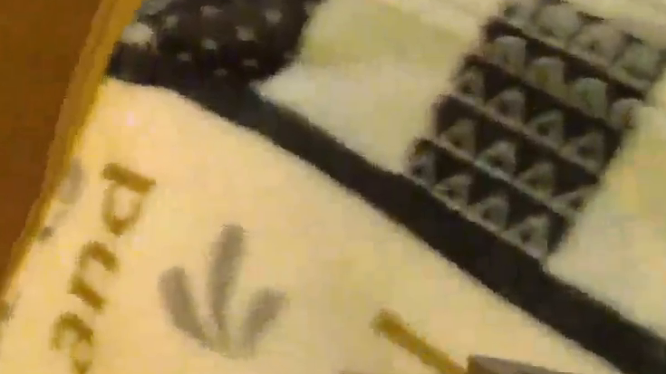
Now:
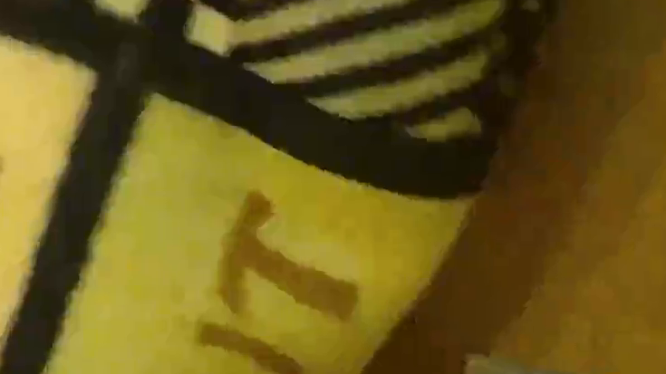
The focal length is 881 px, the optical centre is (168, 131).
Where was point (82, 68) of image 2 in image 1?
out of view
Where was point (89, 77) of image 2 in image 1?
out of view
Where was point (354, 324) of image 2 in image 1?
out of view
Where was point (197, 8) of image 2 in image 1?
out of view
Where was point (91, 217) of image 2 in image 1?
out of view
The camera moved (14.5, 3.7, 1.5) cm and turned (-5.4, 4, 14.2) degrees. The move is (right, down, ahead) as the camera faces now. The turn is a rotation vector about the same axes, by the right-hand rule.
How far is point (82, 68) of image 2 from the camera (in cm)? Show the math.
Same point in image 1: out of view, so can't triangulate
Depth ~ 16.9 cm
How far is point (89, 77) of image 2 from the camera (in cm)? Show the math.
Same point in image 1: out of view, so can't triangulate
Depth ~ 16.8 cm
